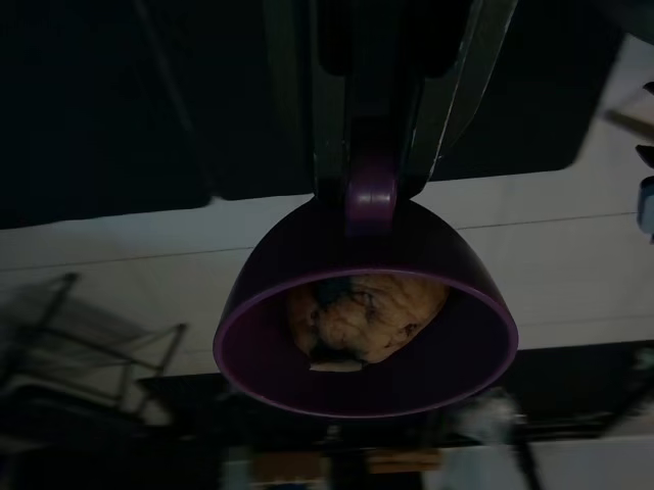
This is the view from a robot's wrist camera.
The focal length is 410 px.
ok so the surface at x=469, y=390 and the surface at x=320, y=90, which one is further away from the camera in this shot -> The surface at x=469, y=390, by depth.
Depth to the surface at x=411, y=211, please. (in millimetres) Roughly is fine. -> Maybe 103 mm.
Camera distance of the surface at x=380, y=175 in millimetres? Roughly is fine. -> Somewhere near 80 mm.
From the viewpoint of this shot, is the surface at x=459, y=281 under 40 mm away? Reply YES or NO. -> NO
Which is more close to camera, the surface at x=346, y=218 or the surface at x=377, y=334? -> The surface at x=346, y=218, by the look of it.
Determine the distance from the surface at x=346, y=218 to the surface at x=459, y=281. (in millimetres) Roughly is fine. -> Just about 30 mm.
